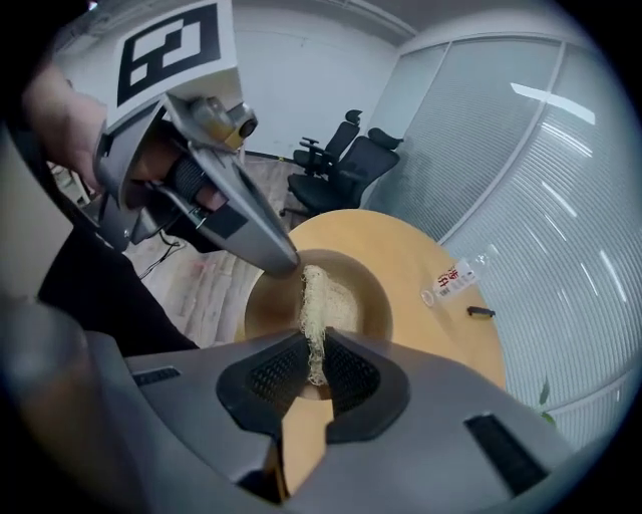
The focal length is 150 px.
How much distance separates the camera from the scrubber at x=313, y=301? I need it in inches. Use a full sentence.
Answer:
From the lens, the scrubber at x=313, y=301 is about 4.4in away.
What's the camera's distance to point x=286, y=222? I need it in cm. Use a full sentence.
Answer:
In this image, the depth of point x=286, y=222 is roughly 155.1cm.
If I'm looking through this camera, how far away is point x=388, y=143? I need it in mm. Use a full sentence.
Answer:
The distance between the lens and point x=388, y=143 is 1075mm.
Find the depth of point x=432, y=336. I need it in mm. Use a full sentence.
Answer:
Point x=432, y=336 is at a depth of 301mm.
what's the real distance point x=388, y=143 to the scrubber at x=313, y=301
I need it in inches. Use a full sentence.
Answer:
A straight line from point x=388, y=143 to the scrubber at x=313, y=301 would be 59.1in long.
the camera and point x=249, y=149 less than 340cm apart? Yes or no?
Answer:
yes
